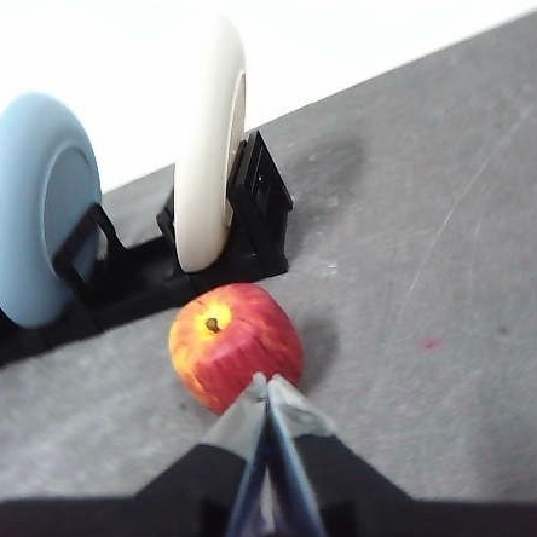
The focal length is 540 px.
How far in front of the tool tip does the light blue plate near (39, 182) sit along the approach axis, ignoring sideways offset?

0.293 metres ahead.

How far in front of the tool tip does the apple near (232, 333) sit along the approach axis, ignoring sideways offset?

0.137 metres ahead.

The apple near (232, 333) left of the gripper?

Yes

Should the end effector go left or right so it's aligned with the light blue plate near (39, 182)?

Looks like left.

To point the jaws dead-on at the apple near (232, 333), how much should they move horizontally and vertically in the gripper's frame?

Move 0.018 metres left and 0.050 metres down.

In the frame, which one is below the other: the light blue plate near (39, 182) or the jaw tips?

The jaw tips appear below the light blue plate near (39, 182) in the frame.

